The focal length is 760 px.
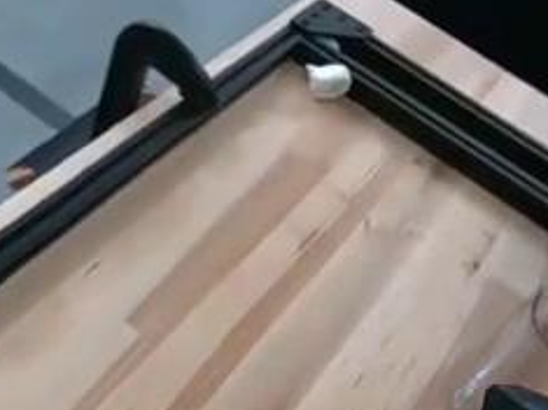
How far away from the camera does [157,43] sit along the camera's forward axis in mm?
576

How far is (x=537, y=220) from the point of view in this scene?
0.66m

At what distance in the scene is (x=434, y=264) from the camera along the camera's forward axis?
585 mm

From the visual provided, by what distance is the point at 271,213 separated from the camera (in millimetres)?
560

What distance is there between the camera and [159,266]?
489 millimetres

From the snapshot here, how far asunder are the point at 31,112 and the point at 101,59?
30.2 centimetres

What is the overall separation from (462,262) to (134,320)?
270 mm

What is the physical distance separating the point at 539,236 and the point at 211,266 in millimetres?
296

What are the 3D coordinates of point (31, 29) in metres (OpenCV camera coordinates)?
(-0.648, -0.469, 2.003)

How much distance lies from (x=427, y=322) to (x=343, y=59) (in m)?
0.26

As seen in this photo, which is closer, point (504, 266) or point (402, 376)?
point (402, 376)

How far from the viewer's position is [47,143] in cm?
174.6

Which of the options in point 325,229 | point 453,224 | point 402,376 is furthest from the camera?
point 453,224

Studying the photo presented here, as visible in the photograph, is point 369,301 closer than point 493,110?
Yes

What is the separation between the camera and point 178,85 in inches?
22.90

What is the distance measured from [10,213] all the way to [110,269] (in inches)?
2.85

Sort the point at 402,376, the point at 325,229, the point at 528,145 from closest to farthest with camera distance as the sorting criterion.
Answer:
1. the point at 402,376
2. the point at 325,229
3. the point at 528,145

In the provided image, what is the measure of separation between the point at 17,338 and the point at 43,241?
0.07 m

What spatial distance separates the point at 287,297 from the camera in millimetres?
512

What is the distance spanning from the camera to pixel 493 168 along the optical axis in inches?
26.18

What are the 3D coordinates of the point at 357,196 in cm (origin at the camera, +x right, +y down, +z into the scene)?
(6.2, -0.5, 60.5)

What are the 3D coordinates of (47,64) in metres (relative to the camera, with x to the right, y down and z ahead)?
(-0.584, -0.363, 1.932)

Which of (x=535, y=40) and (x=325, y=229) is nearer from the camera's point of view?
(x=325, y=229)
